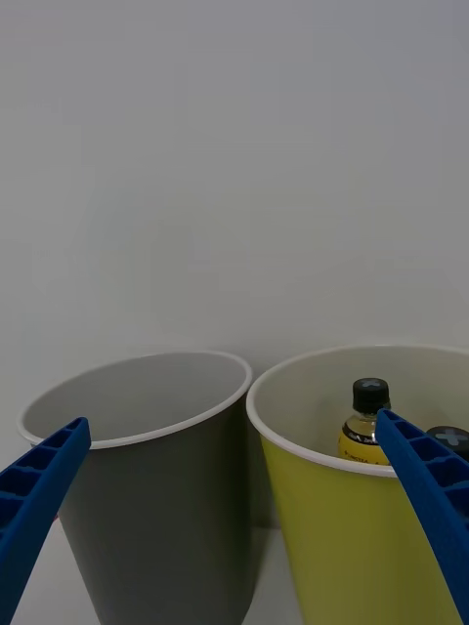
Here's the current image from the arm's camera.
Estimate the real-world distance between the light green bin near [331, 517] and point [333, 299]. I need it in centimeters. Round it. 20 cm
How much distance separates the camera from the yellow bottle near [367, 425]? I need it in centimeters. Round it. The depth is 28 cm.
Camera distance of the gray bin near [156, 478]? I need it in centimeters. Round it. Depth: 26 cm.
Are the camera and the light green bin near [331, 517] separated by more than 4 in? yes
